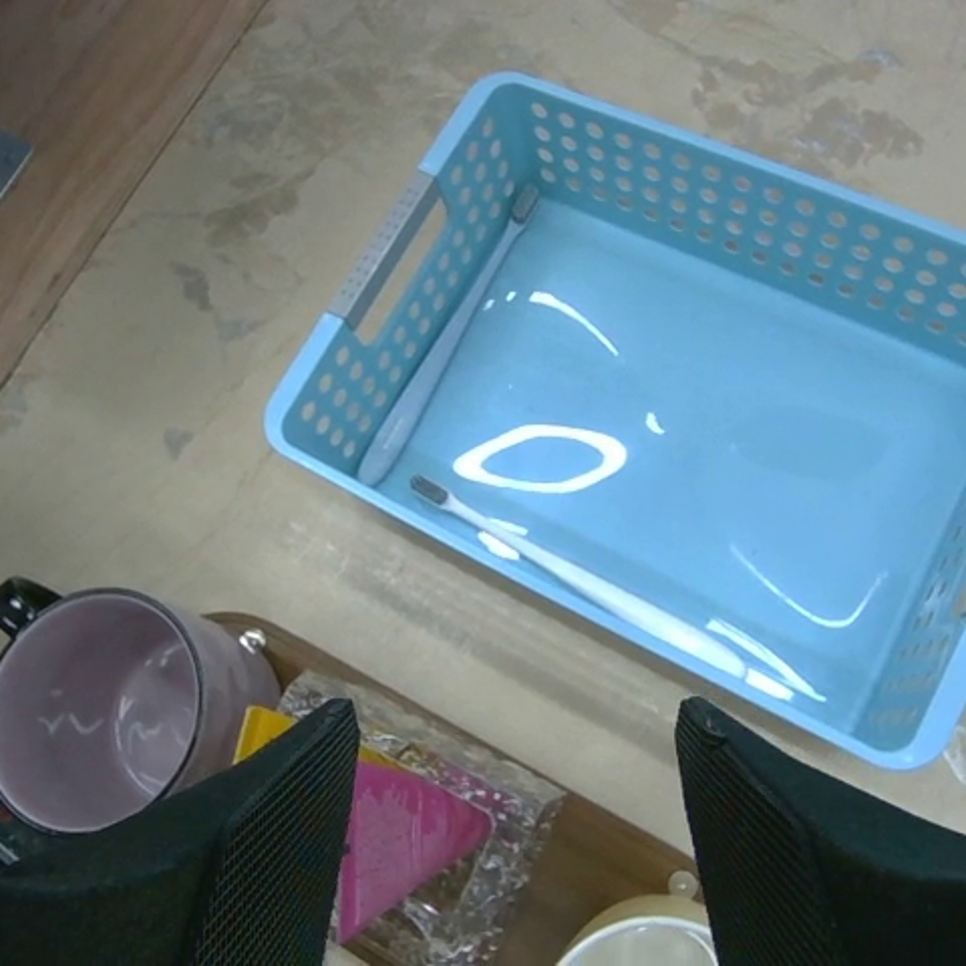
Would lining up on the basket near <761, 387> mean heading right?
yes
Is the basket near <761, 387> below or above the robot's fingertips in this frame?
above
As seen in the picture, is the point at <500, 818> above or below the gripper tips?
below
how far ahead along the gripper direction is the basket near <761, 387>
0.272m
